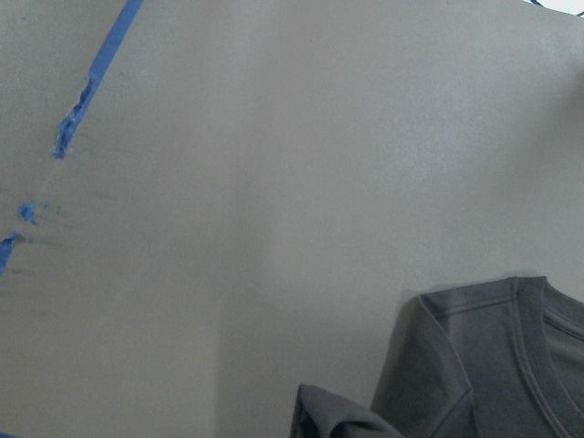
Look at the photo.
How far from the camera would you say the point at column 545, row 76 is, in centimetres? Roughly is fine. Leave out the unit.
34
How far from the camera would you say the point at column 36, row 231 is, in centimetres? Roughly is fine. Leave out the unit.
23
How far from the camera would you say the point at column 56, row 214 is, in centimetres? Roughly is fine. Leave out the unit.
24
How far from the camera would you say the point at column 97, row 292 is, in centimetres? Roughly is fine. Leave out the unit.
23
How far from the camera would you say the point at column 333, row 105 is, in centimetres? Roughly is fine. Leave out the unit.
29
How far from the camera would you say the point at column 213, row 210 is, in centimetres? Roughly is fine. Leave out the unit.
25
